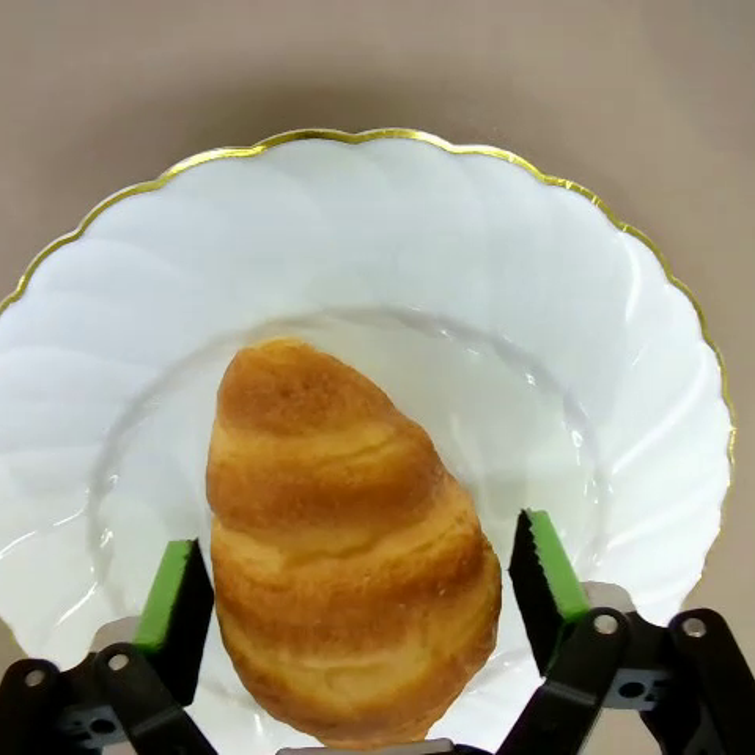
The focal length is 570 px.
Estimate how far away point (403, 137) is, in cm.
10.2
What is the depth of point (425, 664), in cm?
11.2
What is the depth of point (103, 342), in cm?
12.2
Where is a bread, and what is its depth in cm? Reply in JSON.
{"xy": [343, 557], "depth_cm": 10.7}
